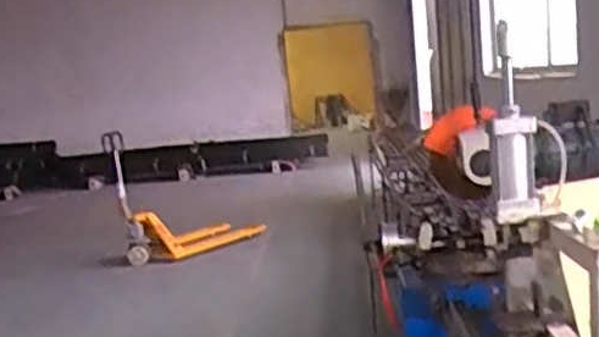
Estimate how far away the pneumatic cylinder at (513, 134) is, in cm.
166.6
